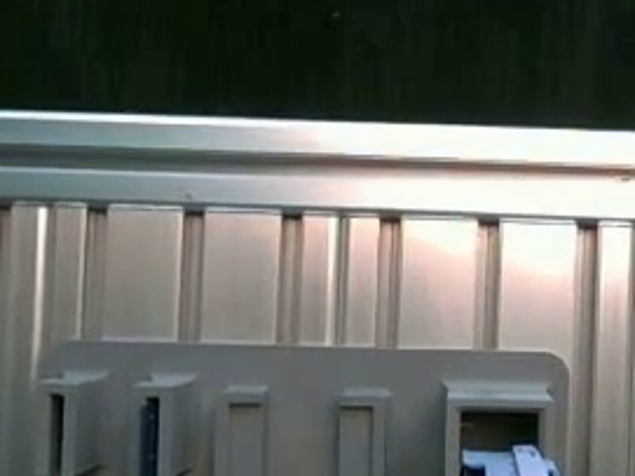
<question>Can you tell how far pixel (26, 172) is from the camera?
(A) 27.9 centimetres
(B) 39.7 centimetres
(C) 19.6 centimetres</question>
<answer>(B)</answer>
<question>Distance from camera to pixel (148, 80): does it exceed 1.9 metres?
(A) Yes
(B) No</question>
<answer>(B)</answer>
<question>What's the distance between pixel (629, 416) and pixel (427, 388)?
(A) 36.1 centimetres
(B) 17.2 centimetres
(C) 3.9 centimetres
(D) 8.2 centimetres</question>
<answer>(D)</answer>
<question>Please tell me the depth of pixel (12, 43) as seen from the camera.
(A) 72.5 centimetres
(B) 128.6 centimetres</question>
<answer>(B)</answer>
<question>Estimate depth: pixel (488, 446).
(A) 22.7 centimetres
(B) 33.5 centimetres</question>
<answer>(B)</answer>
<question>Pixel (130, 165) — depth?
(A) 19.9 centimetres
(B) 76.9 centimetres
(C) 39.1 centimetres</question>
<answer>(C)</answer>
